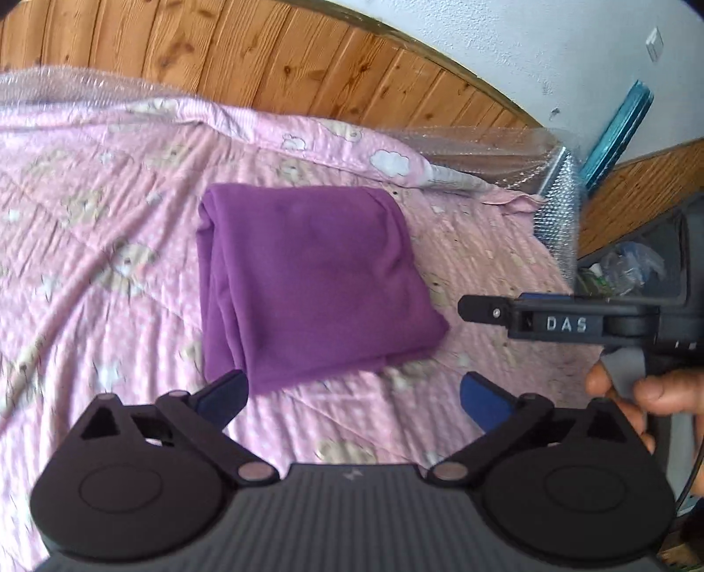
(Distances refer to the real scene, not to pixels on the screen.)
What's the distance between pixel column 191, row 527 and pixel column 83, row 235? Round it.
12 in.
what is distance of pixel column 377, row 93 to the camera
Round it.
18 in.
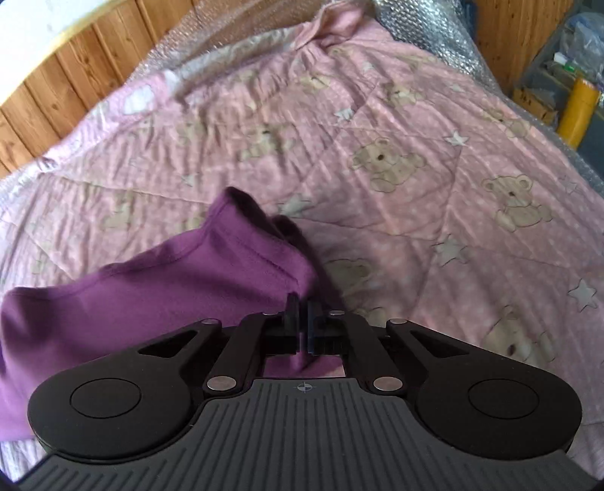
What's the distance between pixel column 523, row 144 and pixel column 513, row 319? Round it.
7 in.
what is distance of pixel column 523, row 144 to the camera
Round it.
8 in.
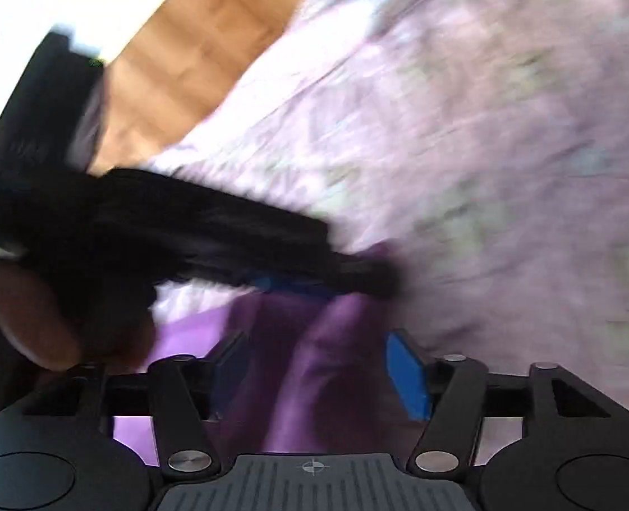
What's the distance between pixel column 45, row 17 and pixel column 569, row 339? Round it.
26 in.
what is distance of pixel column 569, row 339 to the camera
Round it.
6 in.
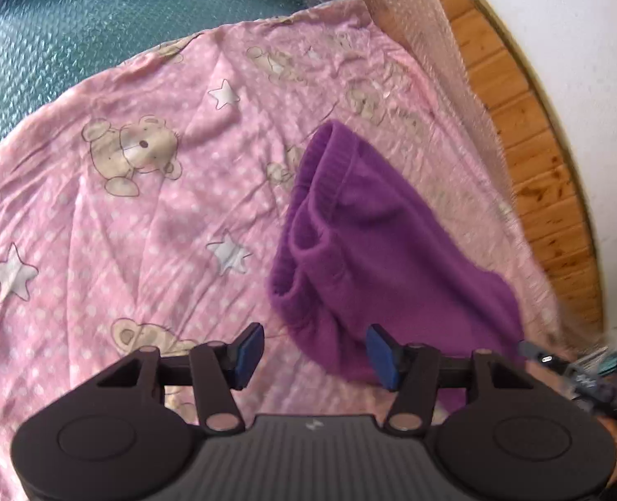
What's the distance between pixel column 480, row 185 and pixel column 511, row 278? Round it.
8 in.
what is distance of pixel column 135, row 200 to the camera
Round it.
6 in.
